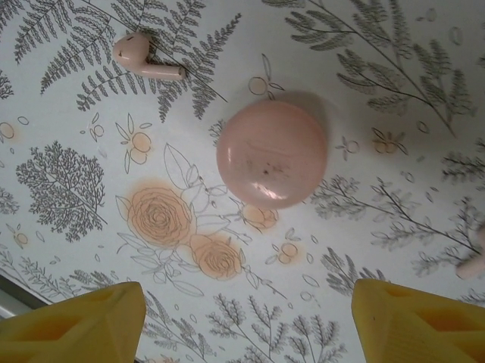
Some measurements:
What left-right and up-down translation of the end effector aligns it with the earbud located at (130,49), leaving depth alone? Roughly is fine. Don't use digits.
fifty millimetres left, seventy millimetres up

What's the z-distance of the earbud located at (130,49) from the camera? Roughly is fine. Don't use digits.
one hundred twenty-eight millimetres

